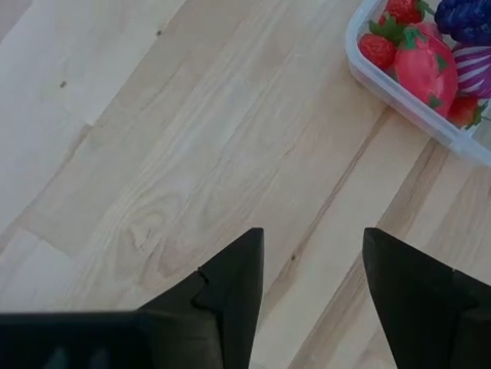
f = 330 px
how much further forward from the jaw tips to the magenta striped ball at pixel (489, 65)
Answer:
16.4 centimetres
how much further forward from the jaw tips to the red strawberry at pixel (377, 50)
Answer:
17.4 centimetres
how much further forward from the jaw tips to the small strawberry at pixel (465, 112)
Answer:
17.5 centimetres
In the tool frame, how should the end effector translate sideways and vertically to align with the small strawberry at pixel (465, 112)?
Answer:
right: 13.4 centimetres and up: 2.2 centimetres
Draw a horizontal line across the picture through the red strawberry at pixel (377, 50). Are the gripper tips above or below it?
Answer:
below
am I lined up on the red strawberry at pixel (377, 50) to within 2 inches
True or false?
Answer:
false
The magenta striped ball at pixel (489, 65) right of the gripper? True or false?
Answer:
true
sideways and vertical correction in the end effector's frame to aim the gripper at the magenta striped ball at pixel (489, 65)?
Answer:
right: 14.0 centimetres and up: 5.8 centimetres
